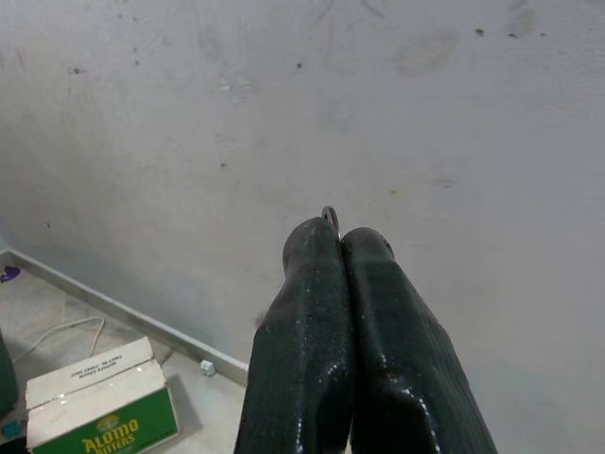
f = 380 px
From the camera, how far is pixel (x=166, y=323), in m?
1.170 m
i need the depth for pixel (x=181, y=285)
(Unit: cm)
101.1 cm
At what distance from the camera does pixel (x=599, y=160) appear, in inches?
16.5 in
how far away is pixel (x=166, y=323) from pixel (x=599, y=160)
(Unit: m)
1.122 m
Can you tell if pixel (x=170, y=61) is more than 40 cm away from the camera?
Yes
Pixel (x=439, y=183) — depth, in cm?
52.4 cm
